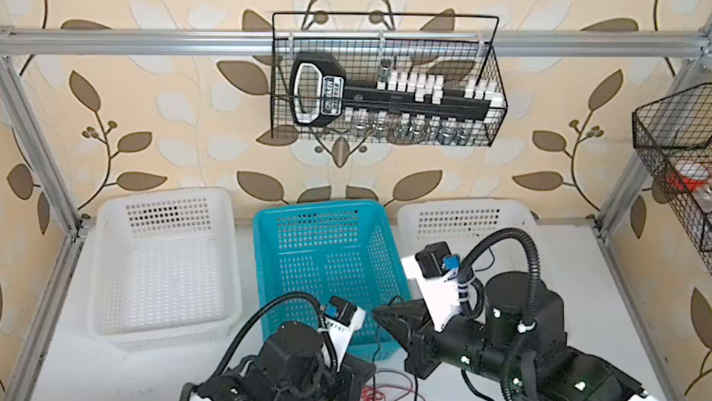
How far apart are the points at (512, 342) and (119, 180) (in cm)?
92.0
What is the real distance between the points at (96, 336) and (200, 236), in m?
0.344
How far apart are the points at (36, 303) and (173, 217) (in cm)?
33.1
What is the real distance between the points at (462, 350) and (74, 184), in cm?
92.8
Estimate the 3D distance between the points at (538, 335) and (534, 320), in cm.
1.7
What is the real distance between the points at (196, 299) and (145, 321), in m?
0.104
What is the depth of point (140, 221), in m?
1.160
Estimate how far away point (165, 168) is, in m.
1.151
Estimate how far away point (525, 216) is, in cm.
111.0
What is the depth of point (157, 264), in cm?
115.4
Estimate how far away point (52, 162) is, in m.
1.136
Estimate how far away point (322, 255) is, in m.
1.159
